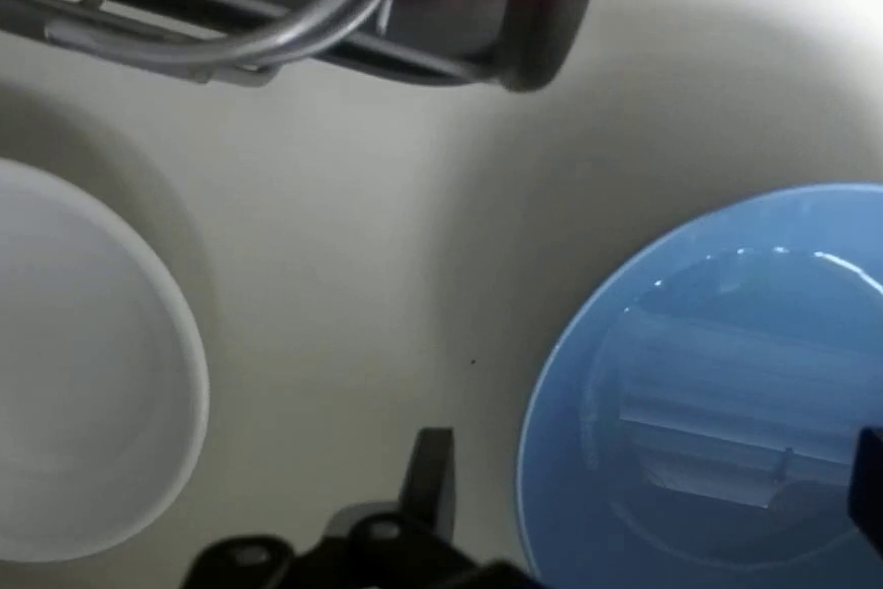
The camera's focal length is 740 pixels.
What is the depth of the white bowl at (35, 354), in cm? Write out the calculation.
True size ≈ 13.4 cm
Opposite edges: (36, 168), (36, 562)
Size in the image = 562 − 168 = 394 px
Distance = focal length × true size / size in the image = 740 × 13.4 / 394 = 25.2 cm
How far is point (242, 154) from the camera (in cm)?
25.0
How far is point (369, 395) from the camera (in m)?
0.273
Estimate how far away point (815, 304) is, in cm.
25.4
